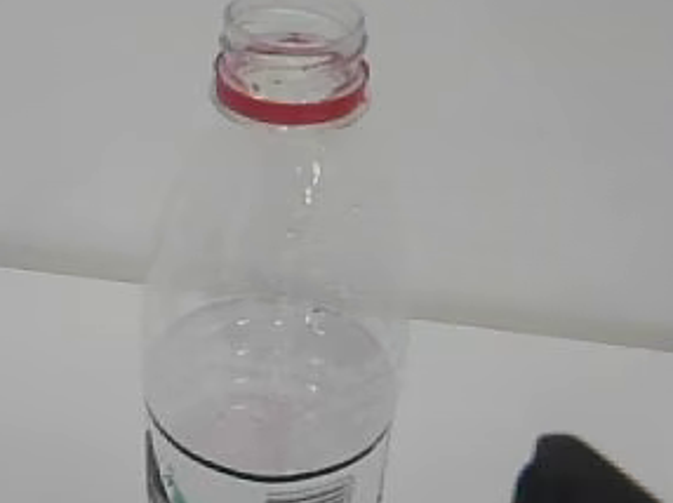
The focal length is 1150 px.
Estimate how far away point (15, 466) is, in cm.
43.3
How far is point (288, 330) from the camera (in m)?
0.252
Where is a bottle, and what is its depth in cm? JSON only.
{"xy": [271, 292], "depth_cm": 24.9}
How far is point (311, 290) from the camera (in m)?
0.249
